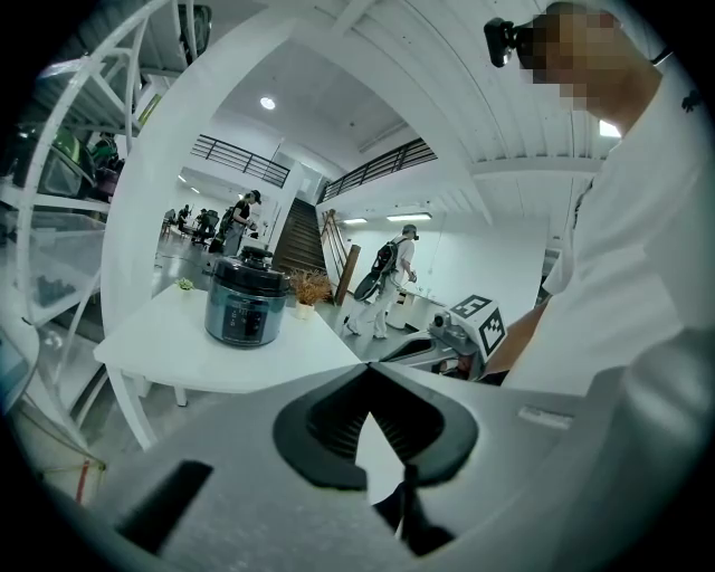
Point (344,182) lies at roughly 5.00 m from the camera.
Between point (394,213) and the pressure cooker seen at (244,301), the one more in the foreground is the pressure cooker seen at (244,301).
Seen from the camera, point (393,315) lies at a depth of 3.25 m.
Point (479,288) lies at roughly 2.60 m from the camera.
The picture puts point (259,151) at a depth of 4.48 m.
